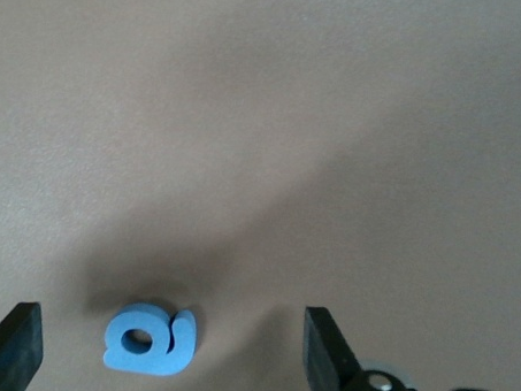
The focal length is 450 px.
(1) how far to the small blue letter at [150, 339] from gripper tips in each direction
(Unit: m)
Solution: 0.009 to the left, 0.007 down and 0.005 forward
